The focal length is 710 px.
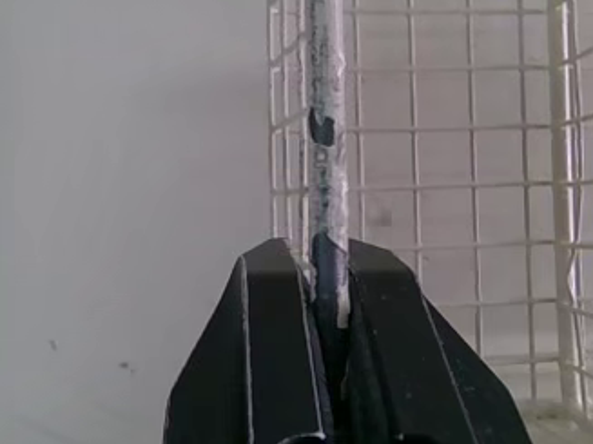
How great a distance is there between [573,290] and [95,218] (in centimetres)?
12.2

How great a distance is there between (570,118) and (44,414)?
0.499 ft

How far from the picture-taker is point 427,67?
182 millimetres

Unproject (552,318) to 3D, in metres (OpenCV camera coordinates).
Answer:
(0.065, 0.024, 0.186)

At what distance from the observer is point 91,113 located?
0.555ft

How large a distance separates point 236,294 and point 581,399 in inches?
5.40

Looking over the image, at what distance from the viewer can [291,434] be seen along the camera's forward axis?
0.063m

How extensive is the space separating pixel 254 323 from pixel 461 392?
0.021 metres

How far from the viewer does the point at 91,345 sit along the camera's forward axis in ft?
0.560

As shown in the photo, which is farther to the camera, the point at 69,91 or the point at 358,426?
the point at 69,91

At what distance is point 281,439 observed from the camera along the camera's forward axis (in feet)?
0.205

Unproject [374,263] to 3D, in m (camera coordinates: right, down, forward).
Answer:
(0.008, 0.005, 0.081)

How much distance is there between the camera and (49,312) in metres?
0.169

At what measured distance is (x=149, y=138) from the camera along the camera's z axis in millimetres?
171

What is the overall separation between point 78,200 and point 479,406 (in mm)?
126

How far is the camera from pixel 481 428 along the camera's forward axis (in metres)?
0.065

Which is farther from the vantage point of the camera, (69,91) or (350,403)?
(69,91)

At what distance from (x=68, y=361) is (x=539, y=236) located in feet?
0.403

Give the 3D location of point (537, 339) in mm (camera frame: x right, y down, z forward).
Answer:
(61, 30, 186)

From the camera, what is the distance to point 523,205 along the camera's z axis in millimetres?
185

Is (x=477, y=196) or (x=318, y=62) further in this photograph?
(x=477, y=196)
